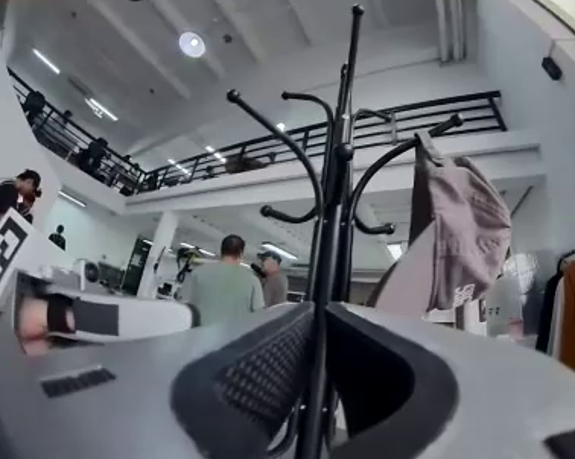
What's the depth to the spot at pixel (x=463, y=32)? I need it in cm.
187.6 cm
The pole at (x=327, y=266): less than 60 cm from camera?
yes
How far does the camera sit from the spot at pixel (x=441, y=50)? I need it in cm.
228.5 cm
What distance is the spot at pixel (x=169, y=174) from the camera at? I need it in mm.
5451 mm
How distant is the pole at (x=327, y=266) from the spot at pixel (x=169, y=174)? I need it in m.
6.127 m
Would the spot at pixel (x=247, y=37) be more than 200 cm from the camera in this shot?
yes
